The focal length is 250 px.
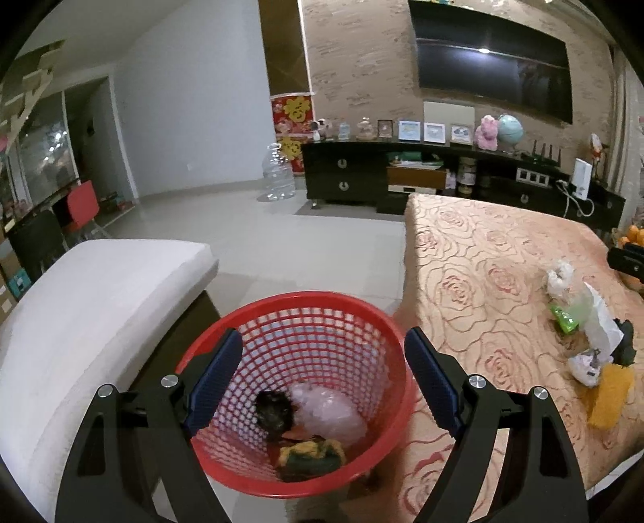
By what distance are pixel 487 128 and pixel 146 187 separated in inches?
142.28

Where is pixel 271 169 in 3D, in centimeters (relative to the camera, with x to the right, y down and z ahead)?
(-38.2, -73.2, 173.1)

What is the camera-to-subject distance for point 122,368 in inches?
10.76

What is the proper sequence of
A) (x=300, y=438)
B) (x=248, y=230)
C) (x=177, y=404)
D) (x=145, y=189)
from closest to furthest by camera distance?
(x=177, y=404) < (x=300, y=438) < (x=248, y=230) < (x=145, y=189)

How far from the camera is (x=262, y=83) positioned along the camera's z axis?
1539 millimetres

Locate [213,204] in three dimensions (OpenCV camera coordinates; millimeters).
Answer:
(-963, -562, 2002)

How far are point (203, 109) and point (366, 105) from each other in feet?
4.90

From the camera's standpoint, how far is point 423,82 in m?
1.14

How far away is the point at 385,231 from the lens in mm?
1303

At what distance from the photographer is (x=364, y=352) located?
25.0cm

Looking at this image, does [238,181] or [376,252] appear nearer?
[376,252]

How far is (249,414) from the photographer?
26.5 cm

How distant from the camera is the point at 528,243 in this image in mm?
411

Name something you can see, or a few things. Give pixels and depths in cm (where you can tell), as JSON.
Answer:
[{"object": "dark cabinet", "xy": [362, 176], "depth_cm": 137.8}, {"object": "red mesh basket", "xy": [305, 305]}, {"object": "clear plastic wad", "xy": [330, 414]}, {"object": "white cushioned seat", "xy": [93, 305]}]

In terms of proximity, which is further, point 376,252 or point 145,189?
point 145,189

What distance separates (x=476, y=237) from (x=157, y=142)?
3098 mm

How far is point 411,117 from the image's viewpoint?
142.3cm

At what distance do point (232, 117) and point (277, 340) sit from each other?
7.131ft
